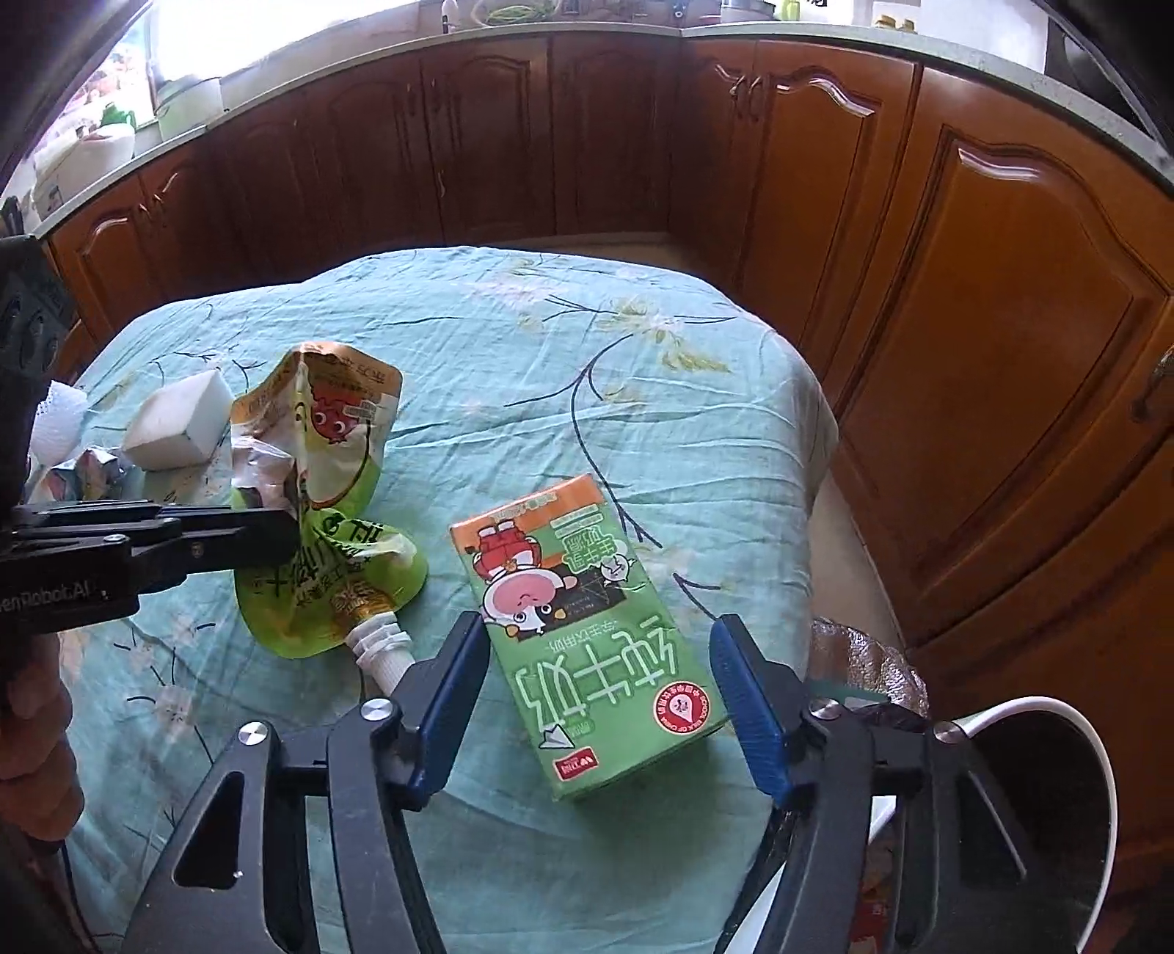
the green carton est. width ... 0.043 m.
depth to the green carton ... 0.101 m.
